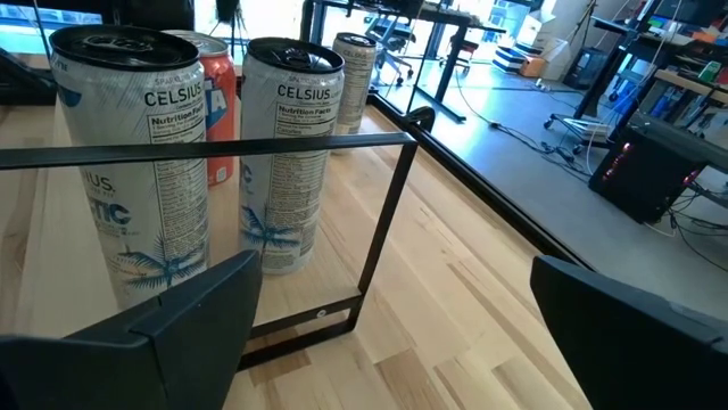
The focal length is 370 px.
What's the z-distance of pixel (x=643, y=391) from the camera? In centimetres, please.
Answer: 7.2 centimetres
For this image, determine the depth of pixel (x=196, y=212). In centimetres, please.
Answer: 19.7 centimetres
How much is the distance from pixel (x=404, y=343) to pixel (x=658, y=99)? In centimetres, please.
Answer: 339.2 centimetres
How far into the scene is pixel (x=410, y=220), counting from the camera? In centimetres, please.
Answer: 45.3 centimetres
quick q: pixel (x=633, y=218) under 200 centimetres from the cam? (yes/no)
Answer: no
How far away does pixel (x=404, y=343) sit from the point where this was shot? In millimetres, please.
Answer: 312 millimetres
